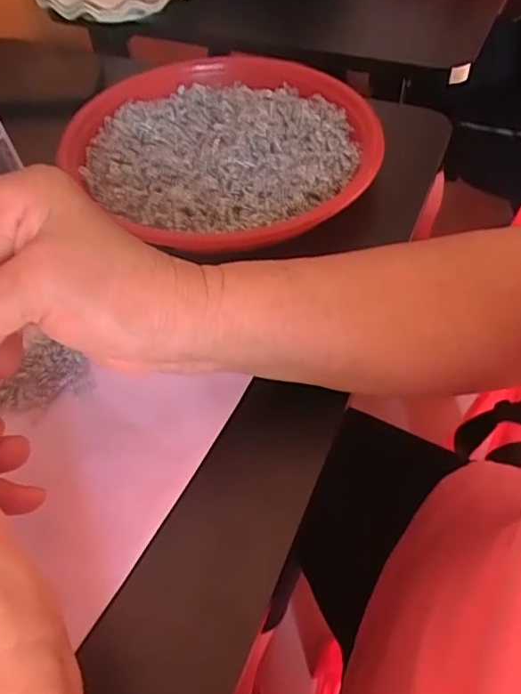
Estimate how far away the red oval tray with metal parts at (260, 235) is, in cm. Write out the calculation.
Edge pixels: (59, 167), (374, 111)
True size ≈ 24.6 cm
Apparent size = √((374 − 59)² + (167 − 111)²) = 320 px
Focal length ≈ 580 px
Depth = focal length × true size / apparent size = 580 × 24.6 / 320 = 44.6 cm
